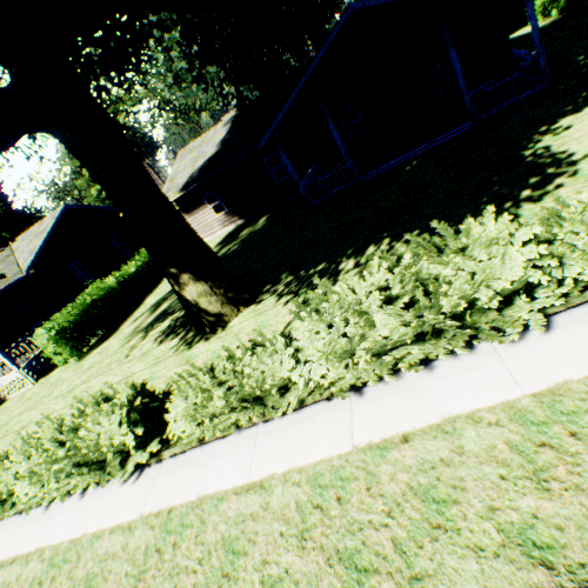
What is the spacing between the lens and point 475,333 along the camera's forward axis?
16.7 ft

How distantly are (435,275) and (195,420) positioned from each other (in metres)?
5.10

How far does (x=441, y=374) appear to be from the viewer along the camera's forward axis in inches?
209

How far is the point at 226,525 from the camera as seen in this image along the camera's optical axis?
203 inches

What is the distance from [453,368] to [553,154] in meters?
7.24

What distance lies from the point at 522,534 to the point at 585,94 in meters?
13.2

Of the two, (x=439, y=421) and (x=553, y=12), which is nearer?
(x=439, y=421)

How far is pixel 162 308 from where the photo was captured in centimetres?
1766

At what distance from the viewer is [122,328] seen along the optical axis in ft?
61.3

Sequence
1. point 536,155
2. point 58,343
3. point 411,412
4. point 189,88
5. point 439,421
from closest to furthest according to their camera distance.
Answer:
point 439,421
point 411,412
point 536,155
point 58,343
point 189,88

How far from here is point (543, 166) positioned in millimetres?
9017

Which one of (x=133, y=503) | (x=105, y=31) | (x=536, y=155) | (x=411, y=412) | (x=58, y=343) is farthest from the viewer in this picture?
(x=58, y=343)

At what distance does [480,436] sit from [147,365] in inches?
427

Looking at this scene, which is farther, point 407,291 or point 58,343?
point 58,343

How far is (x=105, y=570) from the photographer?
5681mm

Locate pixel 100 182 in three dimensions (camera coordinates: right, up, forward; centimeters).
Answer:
(-523, 297, 1035)

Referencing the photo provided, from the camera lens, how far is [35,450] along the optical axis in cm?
831

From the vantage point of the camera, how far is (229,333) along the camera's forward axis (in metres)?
11.0

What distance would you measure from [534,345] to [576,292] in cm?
96

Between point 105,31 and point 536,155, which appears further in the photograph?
point 105,31

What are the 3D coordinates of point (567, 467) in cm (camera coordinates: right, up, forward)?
(263, -168, 353)

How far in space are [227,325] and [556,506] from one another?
9433 millimetres

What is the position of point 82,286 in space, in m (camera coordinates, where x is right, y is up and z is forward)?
(-13.30, 0.41, 23.94)
